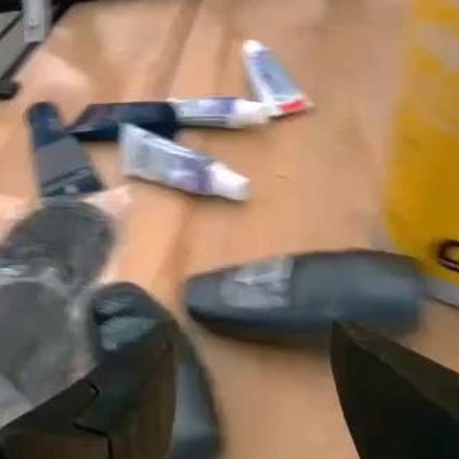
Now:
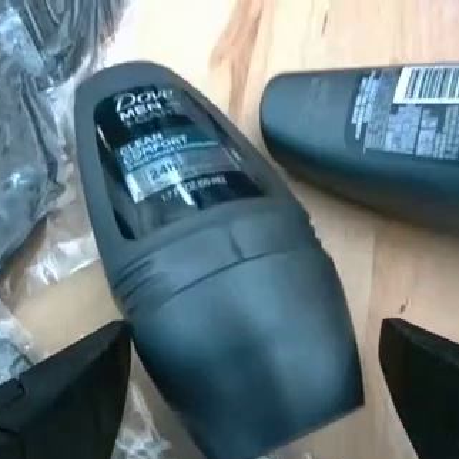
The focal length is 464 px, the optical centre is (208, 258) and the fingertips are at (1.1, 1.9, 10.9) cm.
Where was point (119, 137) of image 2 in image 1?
[101, 324]
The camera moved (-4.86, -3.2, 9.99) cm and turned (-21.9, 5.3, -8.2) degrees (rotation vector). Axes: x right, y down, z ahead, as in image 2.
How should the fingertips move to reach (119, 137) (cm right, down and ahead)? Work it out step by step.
In image 1: (101, 324)
Lens distortion: small
Corrected for the turn = (101, 324) rotated by (21.9, -5.3, 8.2) degrees = (55, 123)
Parallax in x = 55 - 119 = -64 px
Pixels from centre = 55 - 208 = -153 px
Depth = (focal length · move right - pixels from centre · move ahead) / parallax = (464 · (-4.86) - (-153) · 9.99) / (-64) = (-2255.04 - (-1528.47)) / (-64) = -726.57 / (-64) = 11.4 cm
Right of the camera = (x - centre x) · depth / focal length = (119 - 208) · 11.4 / 464 = -2.2 cm
Down from the camera = (y - centre y) · depth / focal length = (137 - 258) · 11.4 / 464 = -3.0 cm
From the fingertips = (right, down, depth) - fingertips = (-2.2, -3.0, 11.4) - (1.1, 1.9, 10.9) = (-3.3, -4.9, 0.5) cm
Between the fingers? no
